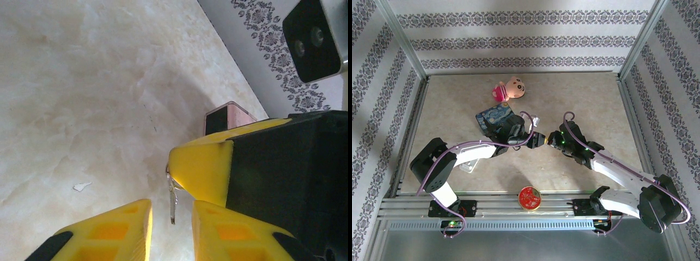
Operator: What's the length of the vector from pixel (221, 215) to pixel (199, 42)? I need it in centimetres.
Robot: The distance is about 40.4 cm.
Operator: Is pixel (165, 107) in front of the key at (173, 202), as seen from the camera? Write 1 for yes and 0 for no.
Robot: 0
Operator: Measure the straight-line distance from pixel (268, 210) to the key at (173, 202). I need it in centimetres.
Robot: Around 16.6 cm, point to point.
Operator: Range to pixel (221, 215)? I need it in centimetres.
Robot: The camera is 7.6 cm from pixel (221, 215).
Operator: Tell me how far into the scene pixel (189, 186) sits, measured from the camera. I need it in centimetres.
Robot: About 10.4 cm.
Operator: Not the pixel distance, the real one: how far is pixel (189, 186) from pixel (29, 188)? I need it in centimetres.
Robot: I get 13.7 cm.
